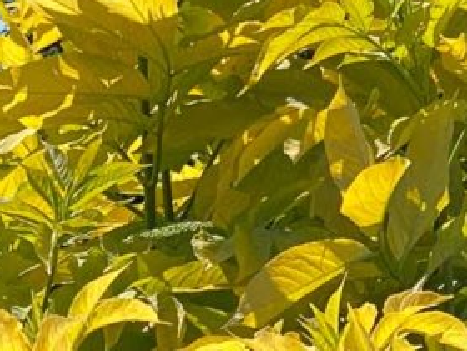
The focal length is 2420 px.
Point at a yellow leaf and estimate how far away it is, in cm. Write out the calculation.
Pixel: (421, 181)
Endpoints: (399, 258), (444, 102)
Span in the image = √((444 − 399)² + (258 − 102)²) = 162 px
True span ≈ 12.8 cm
Depth = focal length × true span ÷ span in the image = 2420 × 12.8 ÷ 162 = 191.2 cm
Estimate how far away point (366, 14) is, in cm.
198.3
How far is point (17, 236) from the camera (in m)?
2.200
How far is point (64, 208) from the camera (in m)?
2.053
